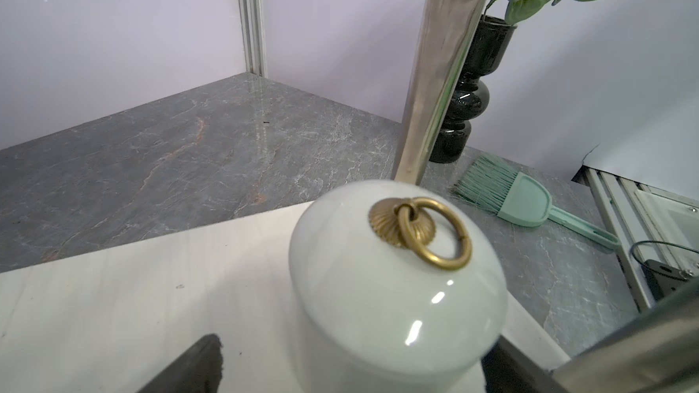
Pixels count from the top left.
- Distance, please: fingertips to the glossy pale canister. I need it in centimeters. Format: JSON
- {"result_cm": 3.5}
